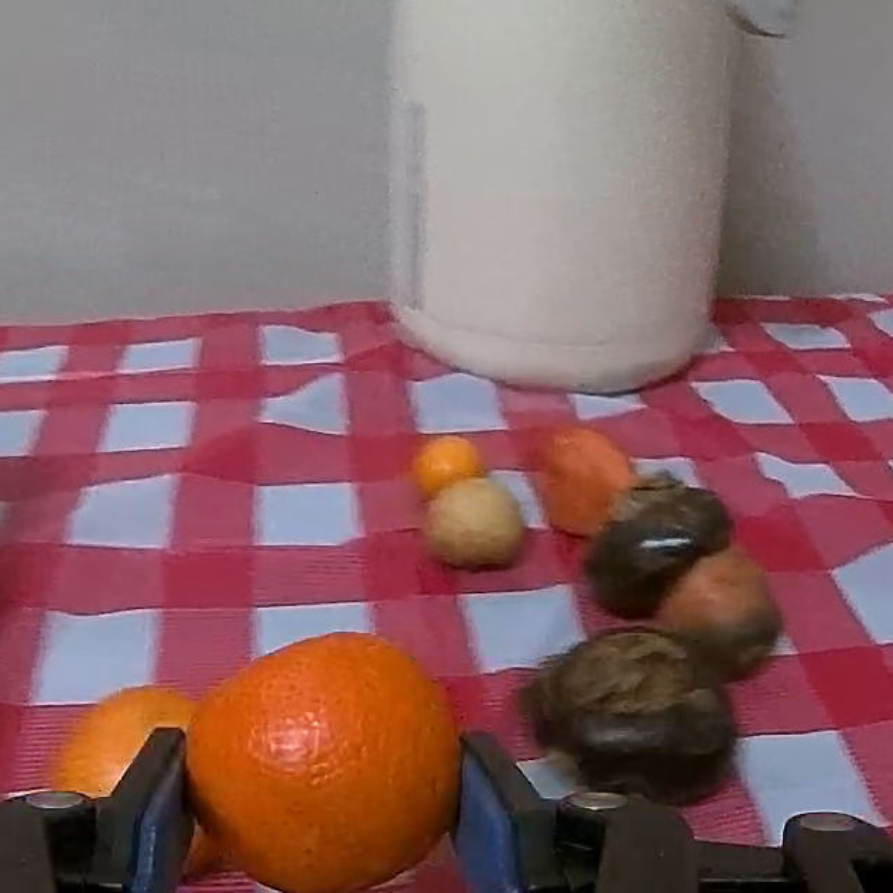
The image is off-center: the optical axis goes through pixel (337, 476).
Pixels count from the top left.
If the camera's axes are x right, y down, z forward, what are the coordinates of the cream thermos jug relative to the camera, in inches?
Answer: 3.1, -5.3, 12.8
